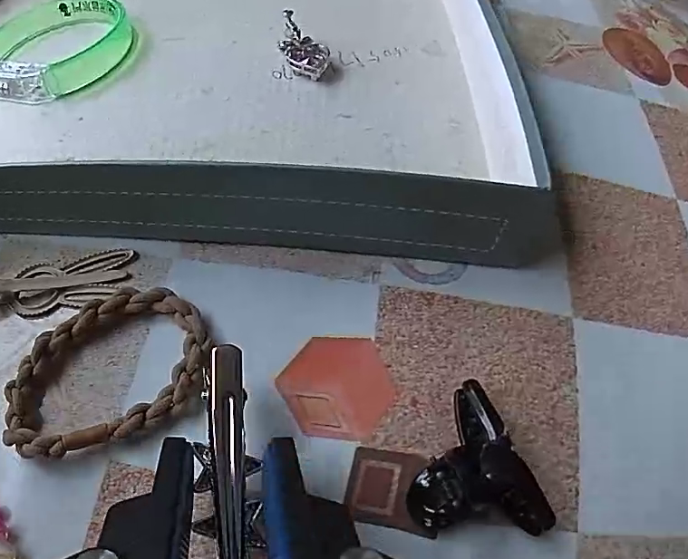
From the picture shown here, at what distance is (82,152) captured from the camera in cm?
18.9

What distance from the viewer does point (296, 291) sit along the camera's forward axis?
16.6 cm

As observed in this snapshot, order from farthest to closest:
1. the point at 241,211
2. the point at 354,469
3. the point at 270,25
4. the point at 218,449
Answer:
the point at 270,25, the point at 241,211, the point at 354,469, the point at 218,449

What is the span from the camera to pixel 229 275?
0.167 meters

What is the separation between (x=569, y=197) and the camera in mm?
199

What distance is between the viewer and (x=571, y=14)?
0.284 m

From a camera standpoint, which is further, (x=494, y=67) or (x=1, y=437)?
(x=494, y=67)

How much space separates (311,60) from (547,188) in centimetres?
11.9

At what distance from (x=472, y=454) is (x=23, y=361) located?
12.4 cm

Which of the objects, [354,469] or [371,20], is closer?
[354,469]

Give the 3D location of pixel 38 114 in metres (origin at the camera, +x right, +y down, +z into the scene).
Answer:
(-0.124, -0.072, 0.201)

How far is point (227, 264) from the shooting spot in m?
0.169

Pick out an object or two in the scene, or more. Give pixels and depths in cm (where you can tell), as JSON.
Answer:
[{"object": "braided tan band", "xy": [103, 375]}, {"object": "shallow grey tray", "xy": [149, 216], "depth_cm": 16.0}, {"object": "small silver charm", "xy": [307, 58], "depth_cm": 21.9}, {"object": "silver star clip", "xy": [230, 479], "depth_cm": 11.2}, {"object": "flat bow clip", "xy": [49, 284], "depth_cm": 15.6}, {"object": "green clear bangle", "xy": [58, 49]}]

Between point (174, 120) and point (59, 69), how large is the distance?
2.28 inches

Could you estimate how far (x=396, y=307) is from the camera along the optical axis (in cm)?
16.5

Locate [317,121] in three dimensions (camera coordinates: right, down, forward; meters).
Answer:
(-0.008, -0.059, 0.204)

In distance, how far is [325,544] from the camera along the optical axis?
0.080m

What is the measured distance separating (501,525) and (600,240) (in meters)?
0.108
